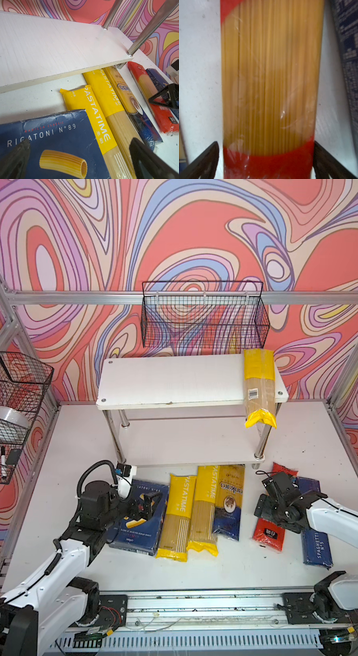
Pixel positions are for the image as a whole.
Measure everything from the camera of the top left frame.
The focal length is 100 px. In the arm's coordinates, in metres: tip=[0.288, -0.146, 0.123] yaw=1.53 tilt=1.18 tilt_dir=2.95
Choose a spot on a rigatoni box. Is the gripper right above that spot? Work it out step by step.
Rigatoni box: pixel (51, 134)
Where the gripper would land: (64, 154)
Error right in the image ≈ -0.021 m
Error up in the image ≈ 0.019 m
Image right, in the arm's axes = (cos(yaw), sin(yaw)) = (cos(1.53), sin(1.53)) = (0.041, 0.999)
Image up, in the arm's axes = (-sin(yaw), cos(yaw)) = (-0.999, 0.041)
Move = error right × image right + error up × image up = -0.021 × (0.041, 0.999) + 0.019 × (-0.999, 0.041) = (-0.020, -0.020) m
New position = tip + move = (0.288, -0.146) + (-0.020, -0.020) = (0.268, -0.166) m
Distance to move = √((-0.020)² + (-0.020)²) = 0.028 m
Lined up (within 0.02 m)? 0.028 ≥ 0.02, so no
